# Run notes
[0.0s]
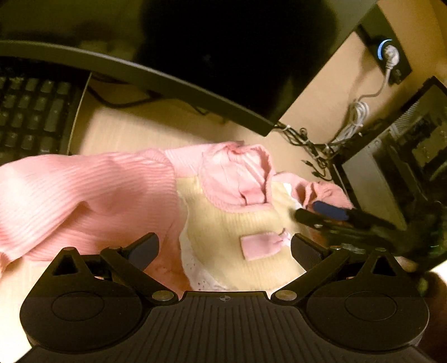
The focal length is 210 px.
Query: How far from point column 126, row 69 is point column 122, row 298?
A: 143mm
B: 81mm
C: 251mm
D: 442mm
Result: A: 143mm
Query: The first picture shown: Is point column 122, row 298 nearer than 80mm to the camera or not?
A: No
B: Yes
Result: B: Yes
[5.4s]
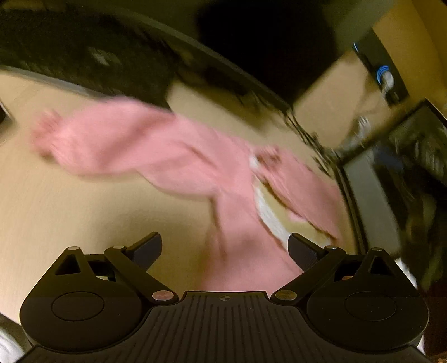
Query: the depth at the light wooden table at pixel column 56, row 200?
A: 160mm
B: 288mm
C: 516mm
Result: A: 160mm
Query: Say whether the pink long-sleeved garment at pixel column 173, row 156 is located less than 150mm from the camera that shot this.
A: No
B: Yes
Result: A: No
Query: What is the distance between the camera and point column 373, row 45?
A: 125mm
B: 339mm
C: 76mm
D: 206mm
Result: B: 339mm
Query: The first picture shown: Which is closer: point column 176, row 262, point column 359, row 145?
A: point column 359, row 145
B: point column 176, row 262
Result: B: point column 176, row 262
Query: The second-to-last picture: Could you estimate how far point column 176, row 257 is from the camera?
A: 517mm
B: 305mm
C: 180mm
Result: C: 180mm
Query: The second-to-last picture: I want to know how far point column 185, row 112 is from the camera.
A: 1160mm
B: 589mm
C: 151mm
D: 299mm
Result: D: 299mm
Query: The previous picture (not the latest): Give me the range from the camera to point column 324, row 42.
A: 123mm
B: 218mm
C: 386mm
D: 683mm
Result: A: 123mm
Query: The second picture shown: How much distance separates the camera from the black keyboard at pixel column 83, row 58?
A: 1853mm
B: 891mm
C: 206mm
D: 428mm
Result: C: 206mm
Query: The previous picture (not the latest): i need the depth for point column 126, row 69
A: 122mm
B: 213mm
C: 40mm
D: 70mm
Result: A: 122mm
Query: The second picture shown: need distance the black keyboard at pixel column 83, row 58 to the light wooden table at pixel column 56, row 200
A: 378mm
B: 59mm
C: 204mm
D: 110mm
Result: C: 204mm
